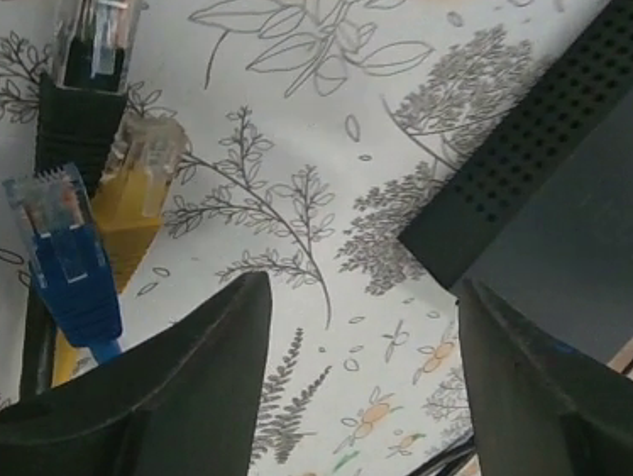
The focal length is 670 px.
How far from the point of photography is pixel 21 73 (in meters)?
0.12

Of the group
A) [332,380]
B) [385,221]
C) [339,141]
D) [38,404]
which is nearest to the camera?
[38,404]

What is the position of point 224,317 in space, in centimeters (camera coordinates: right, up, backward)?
(-1.5, -1.3, -11.5)

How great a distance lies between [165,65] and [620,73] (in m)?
0.12

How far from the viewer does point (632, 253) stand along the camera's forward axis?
23.5cm

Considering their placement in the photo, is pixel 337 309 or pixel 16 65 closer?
pixel 16 65

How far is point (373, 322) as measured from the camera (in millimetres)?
224

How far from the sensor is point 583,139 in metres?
0.18

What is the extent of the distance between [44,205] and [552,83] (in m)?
0.14

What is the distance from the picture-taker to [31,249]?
0.12 m

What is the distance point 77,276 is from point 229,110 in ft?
0.15

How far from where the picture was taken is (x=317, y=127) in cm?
16.0

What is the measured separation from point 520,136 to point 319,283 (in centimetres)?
7.3

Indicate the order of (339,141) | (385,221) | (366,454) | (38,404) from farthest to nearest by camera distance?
(366,454)
(385,221)
(339,141)
(38,404)

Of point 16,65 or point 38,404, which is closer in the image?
point 38,404

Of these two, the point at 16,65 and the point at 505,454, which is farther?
the point at 16,65

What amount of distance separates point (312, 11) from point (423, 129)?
0.05 meters

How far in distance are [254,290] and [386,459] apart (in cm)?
19.2

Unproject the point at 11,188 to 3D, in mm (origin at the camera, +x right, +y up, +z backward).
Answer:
(-54, 9, -121)

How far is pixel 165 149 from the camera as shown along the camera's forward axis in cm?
13.7

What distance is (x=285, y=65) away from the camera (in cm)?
14.4

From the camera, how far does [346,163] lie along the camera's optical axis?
172 mm

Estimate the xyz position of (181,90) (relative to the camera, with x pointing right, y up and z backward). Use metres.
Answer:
(-0.027, 0.030, -0.136)
